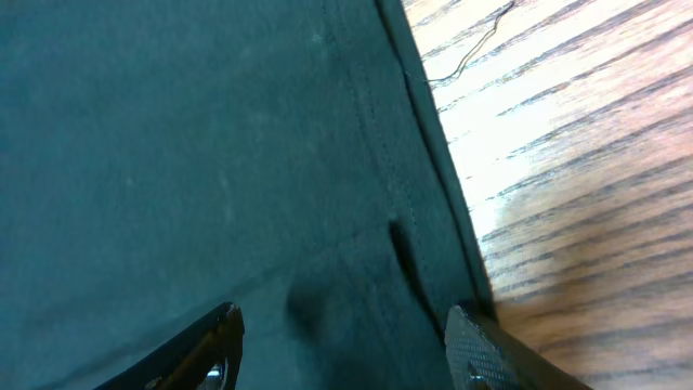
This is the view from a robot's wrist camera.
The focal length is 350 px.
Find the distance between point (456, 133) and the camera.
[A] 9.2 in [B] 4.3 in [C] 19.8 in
[B]
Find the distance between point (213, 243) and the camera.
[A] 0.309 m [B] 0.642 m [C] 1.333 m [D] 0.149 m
[D]
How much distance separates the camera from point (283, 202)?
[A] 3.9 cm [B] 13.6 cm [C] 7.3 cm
[B]
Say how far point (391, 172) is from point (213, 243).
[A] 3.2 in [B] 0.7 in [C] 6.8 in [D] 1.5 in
[A]
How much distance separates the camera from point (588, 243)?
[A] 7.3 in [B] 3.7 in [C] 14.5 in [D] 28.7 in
[B]
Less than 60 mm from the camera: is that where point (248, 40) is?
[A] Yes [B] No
[B]
